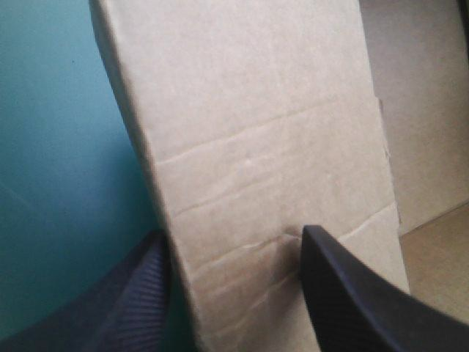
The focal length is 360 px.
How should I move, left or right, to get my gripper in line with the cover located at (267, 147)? Right.
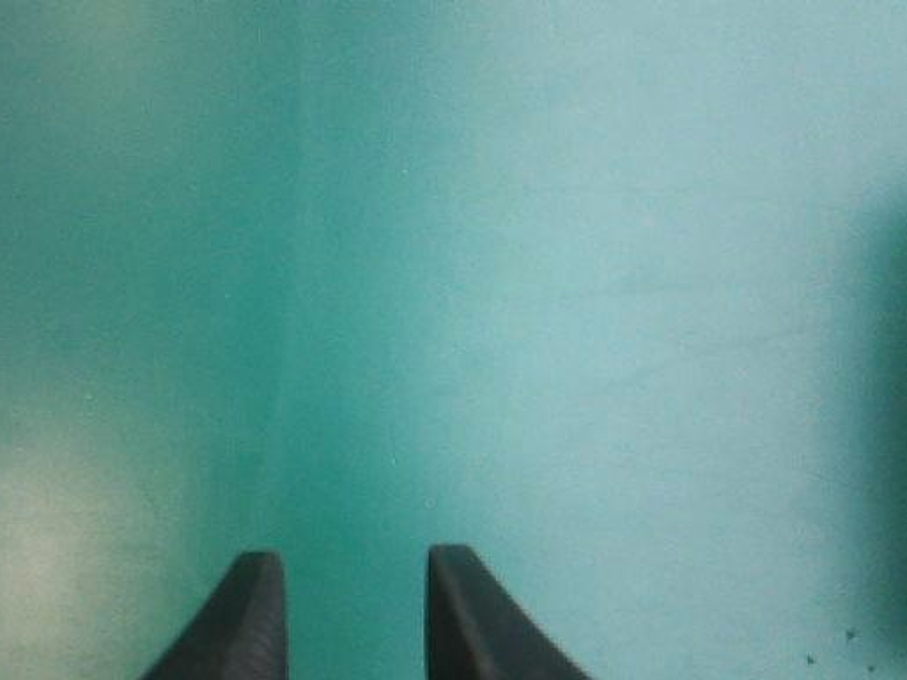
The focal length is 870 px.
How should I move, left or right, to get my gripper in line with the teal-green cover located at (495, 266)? Right.
